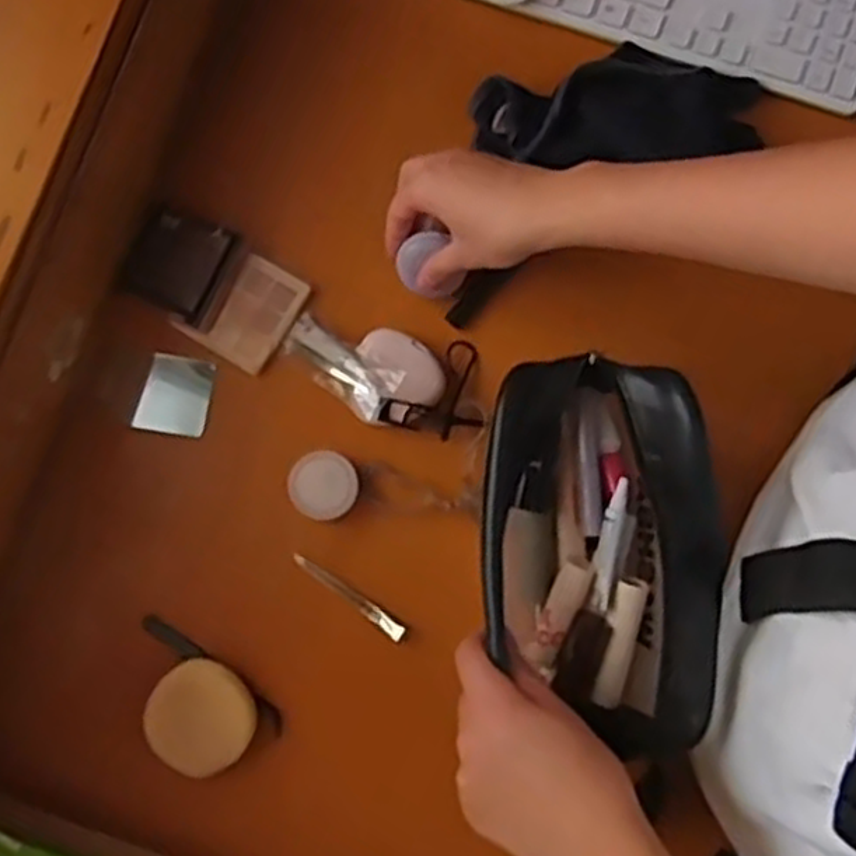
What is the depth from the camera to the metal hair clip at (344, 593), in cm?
60.6
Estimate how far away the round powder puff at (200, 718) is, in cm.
58.6
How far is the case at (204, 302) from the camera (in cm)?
64.5
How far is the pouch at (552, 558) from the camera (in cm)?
53.8
